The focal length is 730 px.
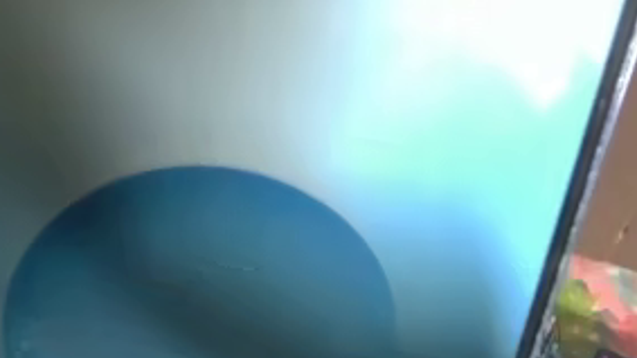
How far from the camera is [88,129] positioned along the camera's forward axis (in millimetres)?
63

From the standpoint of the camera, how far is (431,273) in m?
0.072

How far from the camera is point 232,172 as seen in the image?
0.216ft

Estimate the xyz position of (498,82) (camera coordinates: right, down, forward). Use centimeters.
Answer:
(1.4, -0.8, 6.5)

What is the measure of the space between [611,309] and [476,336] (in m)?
2.539

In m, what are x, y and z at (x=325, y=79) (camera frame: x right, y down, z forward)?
(0.000, -0.008, 0.063)

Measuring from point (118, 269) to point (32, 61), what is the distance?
21 millimetres

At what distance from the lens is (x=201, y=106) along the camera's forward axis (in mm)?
63

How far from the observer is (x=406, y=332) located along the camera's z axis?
74mm

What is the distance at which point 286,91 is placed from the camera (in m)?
0.063

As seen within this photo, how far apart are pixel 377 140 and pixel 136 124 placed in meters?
0.021

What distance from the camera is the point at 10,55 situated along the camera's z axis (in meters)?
0.059

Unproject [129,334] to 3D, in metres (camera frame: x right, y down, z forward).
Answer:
(-0.019, 0.016, 0.071)

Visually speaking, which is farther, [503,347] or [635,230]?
[635,230]

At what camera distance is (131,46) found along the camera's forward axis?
60mm

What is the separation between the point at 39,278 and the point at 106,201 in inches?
0.42

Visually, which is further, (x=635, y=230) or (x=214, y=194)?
(x=635, y=230)

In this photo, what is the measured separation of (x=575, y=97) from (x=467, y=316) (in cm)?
2.3

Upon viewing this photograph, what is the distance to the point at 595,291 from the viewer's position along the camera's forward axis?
2.460 meters
